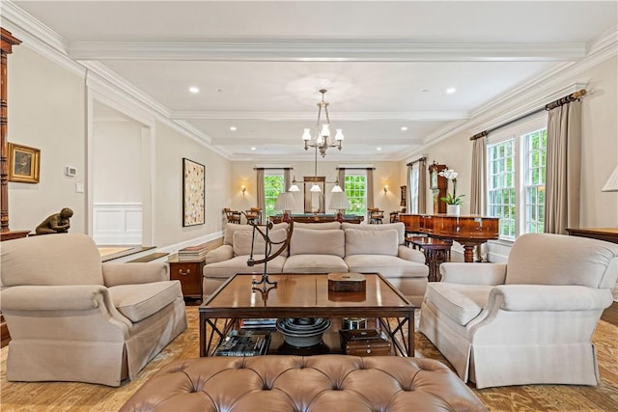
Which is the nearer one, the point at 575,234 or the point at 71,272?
the point at 71,272

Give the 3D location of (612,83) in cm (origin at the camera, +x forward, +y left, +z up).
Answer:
(344, -328, 132)

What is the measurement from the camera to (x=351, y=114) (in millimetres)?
6227

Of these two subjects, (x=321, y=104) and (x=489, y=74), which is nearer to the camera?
(x=489, y=74)

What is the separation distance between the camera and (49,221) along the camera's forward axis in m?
3.05

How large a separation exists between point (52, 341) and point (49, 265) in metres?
0.53

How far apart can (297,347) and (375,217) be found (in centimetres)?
835

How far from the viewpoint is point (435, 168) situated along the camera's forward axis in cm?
769

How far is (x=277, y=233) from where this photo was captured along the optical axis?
13.2 feet

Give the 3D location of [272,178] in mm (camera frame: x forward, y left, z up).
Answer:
(11828, 1344, 1039)

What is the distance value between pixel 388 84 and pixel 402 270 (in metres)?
2.79

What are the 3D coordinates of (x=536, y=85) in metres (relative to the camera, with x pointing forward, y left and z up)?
(4.48, -3.19, 1.69)

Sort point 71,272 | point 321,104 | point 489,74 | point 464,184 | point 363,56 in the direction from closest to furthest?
point 71,272 < point 363,56 < point 489,74 < point 321,104 < point 464,184

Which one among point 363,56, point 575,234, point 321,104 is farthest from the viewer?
point 321,104

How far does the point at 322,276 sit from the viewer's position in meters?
2.87

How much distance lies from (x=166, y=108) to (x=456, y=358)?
20.0ft

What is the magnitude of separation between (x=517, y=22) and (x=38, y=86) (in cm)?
491

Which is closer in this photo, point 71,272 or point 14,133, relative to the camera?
point 71,272

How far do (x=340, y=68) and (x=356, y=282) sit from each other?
293 centimetres

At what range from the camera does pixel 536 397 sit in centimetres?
188

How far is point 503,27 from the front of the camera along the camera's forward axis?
10.6 feet

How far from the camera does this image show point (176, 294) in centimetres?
267

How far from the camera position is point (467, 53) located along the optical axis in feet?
11.6
